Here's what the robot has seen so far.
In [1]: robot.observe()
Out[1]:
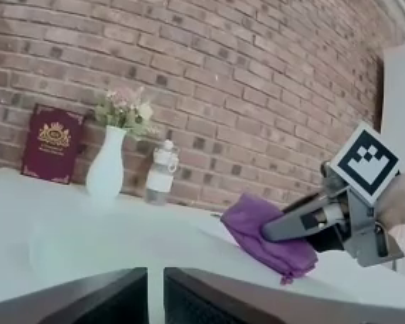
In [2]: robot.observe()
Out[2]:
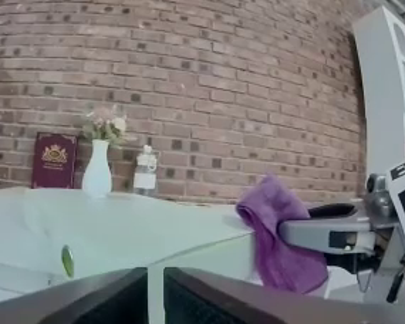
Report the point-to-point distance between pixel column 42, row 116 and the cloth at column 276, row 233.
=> Taking depth into account, pixel column 42, row 116 and the cloth at column 276, row 233 are 879 mm apart.
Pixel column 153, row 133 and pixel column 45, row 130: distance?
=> Straight-line distance, pixel column 153, row 133 to pixel column 45, row 130: 446 mm.
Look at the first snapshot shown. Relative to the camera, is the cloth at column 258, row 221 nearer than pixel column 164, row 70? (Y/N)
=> Y
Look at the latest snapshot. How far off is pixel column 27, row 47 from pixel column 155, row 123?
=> The segment joining pixel column 155, row 123 and pixel column 27, row 47 has a length of 663 mm.
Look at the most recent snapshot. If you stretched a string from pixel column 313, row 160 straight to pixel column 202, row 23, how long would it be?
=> The straight-line distance between pixel column 313, row 160 and pixel column 202, row 23 is 884 mm.
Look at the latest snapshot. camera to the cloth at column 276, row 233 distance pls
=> The camera is separated from the cloth at column 276, row 233 by 258 mm.
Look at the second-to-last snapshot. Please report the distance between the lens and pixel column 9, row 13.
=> From the lens, pixel column 9, row 13 is about 446 mm away.
